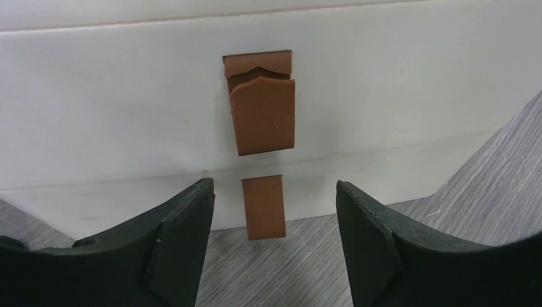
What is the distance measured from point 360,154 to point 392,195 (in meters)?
0.066

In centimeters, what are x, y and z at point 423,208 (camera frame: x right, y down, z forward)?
(10.4, 3.8, 20.4)

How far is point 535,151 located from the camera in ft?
0.760

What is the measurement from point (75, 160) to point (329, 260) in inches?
5.64

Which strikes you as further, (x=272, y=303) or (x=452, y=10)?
(x=272, y=303)

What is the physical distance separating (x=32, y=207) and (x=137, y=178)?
52 mm

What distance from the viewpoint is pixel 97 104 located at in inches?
3.66

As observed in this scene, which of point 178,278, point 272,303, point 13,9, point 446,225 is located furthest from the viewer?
point 446,225

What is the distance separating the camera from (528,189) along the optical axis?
0.211 m

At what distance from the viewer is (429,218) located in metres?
0.200

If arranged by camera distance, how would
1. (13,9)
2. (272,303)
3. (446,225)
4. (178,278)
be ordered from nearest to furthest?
1. (13,9)
2. (178,278)
3. (272,303)
4. (446,225)

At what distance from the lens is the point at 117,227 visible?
3.55 inches

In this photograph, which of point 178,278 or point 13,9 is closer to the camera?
point 13,9

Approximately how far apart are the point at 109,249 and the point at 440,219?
0.661ft

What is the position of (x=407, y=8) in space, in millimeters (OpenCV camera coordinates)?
(38, -41, 83)

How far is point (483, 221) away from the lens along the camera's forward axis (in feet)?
0.648

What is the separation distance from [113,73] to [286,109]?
0.051 metres

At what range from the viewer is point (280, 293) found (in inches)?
6.84

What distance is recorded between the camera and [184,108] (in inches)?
3.93

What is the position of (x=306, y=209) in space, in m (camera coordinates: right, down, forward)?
(0.022, 0.034, 0.188)

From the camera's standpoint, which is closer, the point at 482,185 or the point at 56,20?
the point at 56,20

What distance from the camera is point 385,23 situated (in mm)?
86

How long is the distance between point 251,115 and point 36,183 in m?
0.093
